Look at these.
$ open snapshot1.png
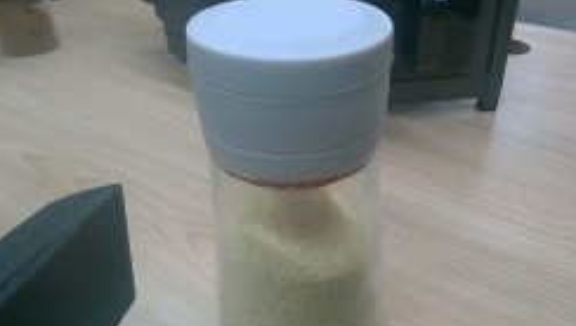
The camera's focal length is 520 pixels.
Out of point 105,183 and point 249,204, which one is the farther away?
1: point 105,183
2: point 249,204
1
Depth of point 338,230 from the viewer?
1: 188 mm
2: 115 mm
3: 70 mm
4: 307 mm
1
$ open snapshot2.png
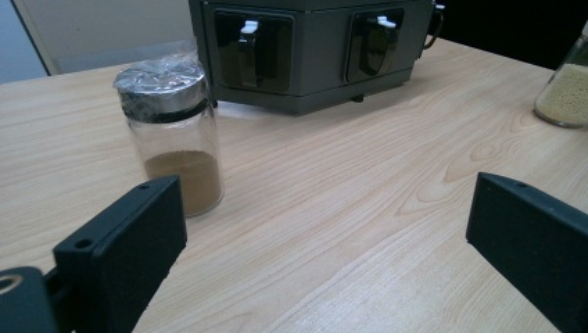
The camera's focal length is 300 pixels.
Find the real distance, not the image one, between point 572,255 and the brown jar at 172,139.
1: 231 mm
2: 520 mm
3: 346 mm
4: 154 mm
1
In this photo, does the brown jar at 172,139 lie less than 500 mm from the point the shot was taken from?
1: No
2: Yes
2
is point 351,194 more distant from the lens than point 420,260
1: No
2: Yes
2
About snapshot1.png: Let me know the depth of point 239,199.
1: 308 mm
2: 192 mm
2
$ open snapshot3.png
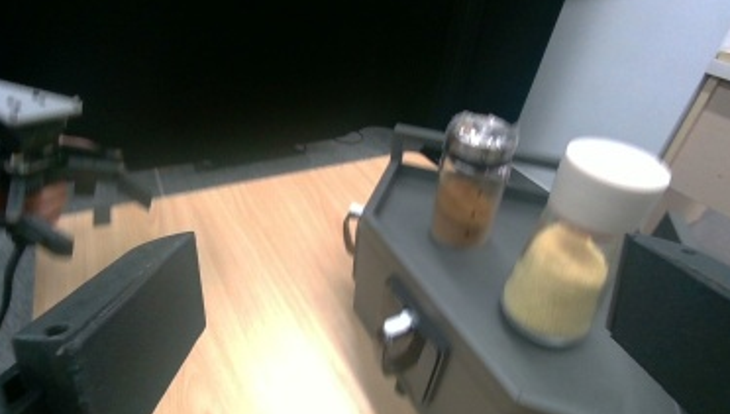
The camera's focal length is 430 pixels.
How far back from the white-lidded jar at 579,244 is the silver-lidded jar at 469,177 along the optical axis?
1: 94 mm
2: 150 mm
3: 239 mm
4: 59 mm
1
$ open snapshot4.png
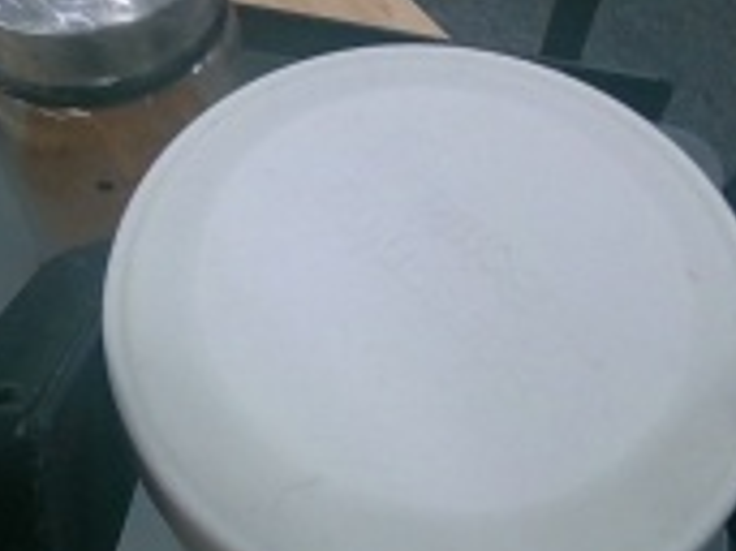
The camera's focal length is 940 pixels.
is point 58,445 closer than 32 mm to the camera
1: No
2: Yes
1
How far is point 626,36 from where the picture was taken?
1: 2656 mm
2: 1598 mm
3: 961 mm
2
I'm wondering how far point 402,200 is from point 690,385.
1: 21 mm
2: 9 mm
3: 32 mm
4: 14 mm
3
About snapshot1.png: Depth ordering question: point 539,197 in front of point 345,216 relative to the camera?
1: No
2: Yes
1
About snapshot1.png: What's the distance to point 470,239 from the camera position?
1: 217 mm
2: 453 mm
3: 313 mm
3
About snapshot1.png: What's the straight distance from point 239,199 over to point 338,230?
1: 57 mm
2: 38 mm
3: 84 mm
2
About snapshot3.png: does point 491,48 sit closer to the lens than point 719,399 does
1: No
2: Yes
1
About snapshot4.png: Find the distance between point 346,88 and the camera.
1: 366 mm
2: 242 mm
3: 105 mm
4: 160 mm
3
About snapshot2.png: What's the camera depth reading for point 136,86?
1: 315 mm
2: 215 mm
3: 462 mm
2
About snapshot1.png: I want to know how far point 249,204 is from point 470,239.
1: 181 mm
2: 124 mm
1
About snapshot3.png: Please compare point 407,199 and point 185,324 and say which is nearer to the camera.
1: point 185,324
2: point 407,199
1
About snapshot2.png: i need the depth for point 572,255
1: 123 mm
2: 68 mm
2
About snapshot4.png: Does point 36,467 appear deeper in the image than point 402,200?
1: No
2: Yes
1
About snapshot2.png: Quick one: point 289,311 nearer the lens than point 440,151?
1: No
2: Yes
2
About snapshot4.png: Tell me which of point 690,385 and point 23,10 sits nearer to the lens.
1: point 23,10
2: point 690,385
2
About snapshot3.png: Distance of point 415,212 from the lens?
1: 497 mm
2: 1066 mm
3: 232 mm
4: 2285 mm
1
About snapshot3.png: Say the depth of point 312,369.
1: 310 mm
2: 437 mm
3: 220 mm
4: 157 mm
2
